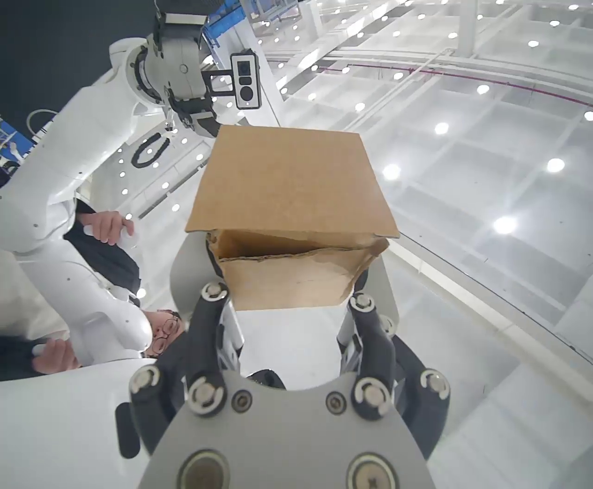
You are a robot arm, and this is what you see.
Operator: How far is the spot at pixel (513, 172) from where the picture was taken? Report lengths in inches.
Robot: I'd say 208.5 inches.
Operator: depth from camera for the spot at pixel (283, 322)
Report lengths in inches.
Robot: The spot at pixel (283, 322) sits about 220.3 inches away.
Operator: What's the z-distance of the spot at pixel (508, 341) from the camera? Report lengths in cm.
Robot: Maybe 419.8 centimeters.
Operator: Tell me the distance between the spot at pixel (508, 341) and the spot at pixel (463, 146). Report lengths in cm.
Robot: That's roughly 519.3 centimeters.
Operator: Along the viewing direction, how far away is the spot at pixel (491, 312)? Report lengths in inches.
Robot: Close to 176.9 inches.
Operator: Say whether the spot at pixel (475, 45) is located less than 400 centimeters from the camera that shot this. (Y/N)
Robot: N
